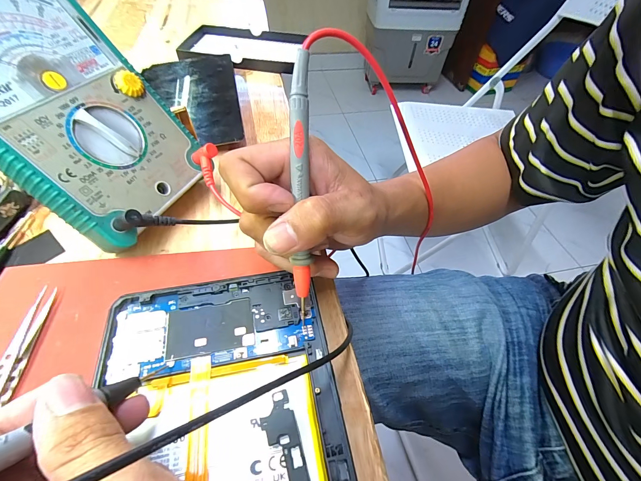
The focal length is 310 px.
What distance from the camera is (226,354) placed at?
17.3 cm

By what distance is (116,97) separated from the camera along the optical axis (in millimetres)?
209

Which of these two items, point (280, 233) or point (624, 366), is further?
point (624, 366)

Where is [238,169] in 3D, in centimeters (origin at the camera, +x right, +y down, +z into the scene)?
(-4.1, -3.5, 15.3)

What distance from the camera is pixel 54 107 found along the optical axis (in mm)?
183

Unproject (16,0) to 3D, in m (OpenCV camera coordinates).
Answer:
(-0.181, -0.143, 0.181)

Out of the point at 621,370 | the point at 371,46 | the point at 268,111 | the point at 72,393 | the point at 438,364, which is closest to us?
the point at 72,393

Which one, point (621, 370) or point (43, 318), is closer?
point (43, 318)

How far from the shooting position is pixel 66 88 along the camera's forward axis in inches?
7.43

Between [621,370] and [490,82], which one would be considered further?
[490,82]

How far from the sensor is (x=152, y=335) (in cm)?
17.7

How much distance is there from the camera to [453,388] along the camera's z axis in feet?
0.950

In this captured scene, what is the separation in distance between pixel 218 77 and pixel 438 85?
6.758 ft

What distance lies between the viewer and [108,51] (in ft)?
0.697

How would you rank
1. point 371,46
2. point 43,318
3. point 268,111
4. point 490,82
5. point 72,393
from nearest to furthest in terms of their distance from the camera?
point 72,393 → point 43,318 → point 268,111 → point 490,82 → point 371,46

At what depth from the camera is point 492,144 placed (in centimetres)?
33.5

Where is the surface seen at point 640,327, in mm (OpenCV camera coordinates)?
(211, 57, 201)

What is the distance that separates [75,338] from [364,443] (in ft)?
0.573

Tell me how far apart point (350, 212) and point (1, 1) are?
236 millimetres

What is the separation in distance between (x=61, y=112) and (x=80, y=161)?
3.1cm

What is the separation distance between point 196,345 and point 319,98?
192.4 centimetres

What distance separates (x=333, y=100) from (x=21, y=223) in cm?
186.6

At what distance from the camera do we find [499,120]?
95.6cm
